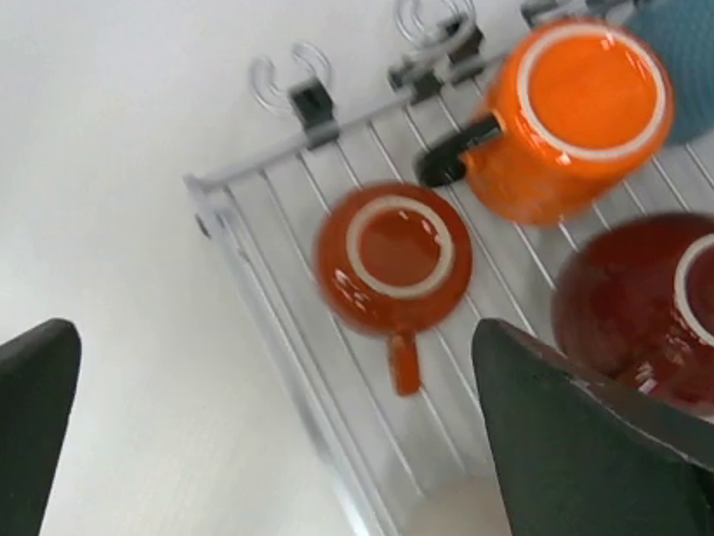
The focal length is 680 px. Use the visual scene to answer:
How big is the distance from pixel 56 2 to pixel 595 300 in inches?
16.32

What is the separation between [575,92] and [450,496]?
8.04 inches

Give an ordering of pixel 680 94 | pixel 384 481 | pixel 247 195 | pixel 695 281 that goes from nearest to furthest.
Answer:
1. pixel 695 281
2. pixel 680 94
3. pixel 384 481
4. pixel 247 195

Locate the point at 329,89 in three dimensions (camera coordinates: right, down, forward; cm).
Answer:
(-1.9, -12.2, 46.0)

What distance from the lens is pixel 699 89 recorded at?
1.179 feet

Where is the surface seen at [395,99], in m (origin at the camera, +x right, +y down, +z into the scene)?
(0.022, -0.099, 0.399)

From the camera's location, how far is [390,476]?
1.350ft

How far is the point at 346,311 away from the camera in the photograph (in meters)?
0.341

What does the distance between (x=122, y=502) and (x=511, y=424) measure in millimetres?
341

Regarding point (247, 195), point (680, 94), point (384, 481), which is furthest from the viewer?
point (247, 195)

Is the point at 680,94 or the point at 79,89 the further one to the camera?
the point at 79,89

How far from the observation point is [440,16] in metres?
0.425

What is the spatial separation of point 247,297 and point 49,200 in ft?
0.499

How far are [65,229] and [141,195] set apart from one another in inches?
2.20

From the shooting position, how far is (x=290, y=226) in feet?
1.431

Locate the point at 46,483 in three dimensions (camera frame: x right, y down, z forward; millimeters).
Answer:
(-59, 41, 125)

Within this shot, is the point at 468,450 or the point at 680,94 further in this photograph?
the point at 468,450

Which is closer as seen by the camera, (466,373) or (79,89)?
(466,373)

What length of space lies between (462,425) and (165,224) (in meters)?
0.226

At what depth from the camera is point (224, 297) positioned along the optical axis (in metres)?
0.430

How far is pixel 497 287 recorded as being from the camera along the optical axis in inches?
17.08

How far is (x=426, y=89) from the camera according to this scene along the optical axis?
1.299 feet

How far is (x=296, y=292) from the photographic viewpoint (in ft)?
1.417
